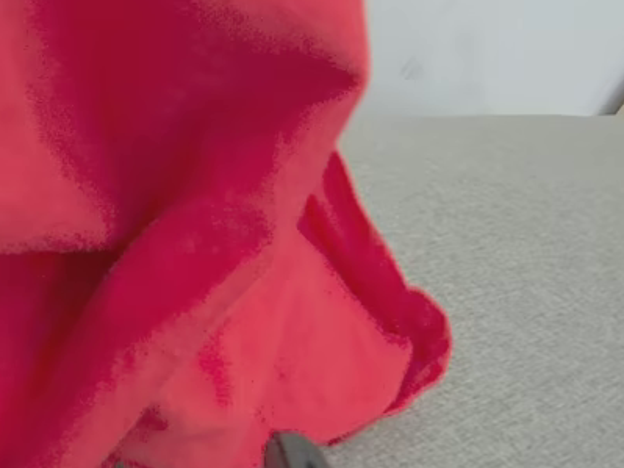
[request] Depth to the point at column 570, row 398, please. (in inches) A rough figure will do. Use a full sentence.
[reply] The estimated depth of the point at column 570, row 398 from the camera is 9 inches.
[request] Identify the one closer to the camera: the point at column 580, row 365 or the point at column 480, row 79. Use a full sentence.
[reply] The point at column 580, row 365 and the point at column 480, row 79 differ in depth, and the closer of them is the point at column 580, row 365.
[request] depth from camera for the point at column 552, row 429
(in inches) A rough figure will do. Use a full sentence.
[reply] Measured from the camera, the point at column 552, row 429 is 8 inches away.
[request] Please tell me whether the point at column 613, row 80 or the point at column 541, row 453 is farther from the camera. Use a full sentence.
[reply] Between the point at column 613, row 80 and the point at column 541, row 453, the one lying at greater depth is the point at column 613, row 80.
